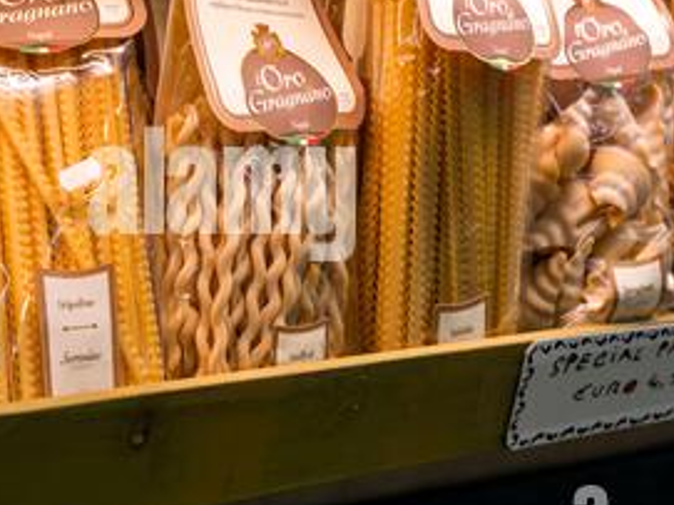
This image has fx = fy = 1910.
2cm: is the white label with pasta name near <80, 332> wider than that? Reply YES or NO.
YES.
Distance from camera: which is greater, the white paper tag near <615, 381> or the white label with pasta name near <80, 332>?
white paper tag
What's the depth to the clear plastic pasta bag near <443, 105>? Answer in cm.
110.2
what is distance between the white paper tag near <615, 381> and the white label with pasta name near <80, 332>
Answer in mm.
355
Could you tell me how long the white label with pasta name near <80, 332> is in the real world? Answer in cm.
6.0
